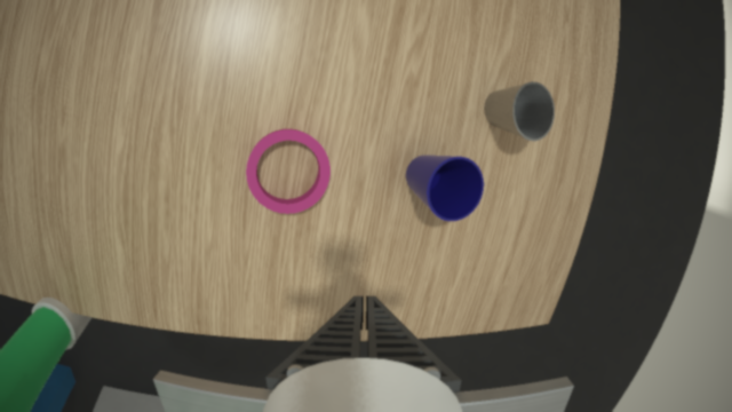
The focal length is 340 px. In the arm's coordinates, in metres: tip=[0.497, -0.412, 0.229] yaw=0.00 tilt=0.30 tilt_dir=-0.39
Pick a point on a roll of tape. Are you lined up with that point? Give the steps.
Roll of tape: pixel (304, 197)
Where the gripper would land: (306, 184)
Gap right in the image ≈ -0.003 m
Gap up in the image ≈ -0.012 m
Image right, in the arm's axes = (cos(yaw), sin(yaw)) = (cos(0.00), sin(0.00)) = (1.000, 0.000)
Image up, in the arm's axes = (-sin(yaw), cos(yaw)) = (0.000, 1.000)
Move = gap right × image right + gap up × image up = -0.003 × (1.000, 0.000) + (-0.012) × (0.000, 1.000) = (-0.003, -0.012) m
Goal = tip + move = (0.497, -0.412) + (-0.003, -0.012) = (0.494, -0.424) m
Distance to move = √((-0.003)² + (-0.012)²) = 0.012 m
Lined up (within 0.02 m)? 0.012 < 0.02, so yes
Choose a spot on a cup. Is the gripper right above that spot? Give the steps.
Cup: pixel (447, 184)
Where the gripper would land: (306, 184)
Gap right in the image ≈ 0.186 m
Gap up in the image ≈ -0.003 m
Image right, in the arm's axes = (cos(yaw), sin(yaw)) = (cos(0.00), sin(0.00)) = (1.000, 0.000)
Image up, in the arm's axes = (-sin(yaw), cos(yaw)) = (0.000, 1.000)
Move = gap right × image right + gap up × image up = 0.186 × (1.000, 0.000) + (-0.003) × (0.000, 1.000) = (0.186, -0.003) m
Goal = tip + move = (0.497, -0.412) + (0.186, -0.003) = (0.683, -0.415) m
Distance to move = √(0.186² + (-0.003)²) = 0.186 m
Lined up (within 0.02 m)? 0.186 ≥ 0.02, so no
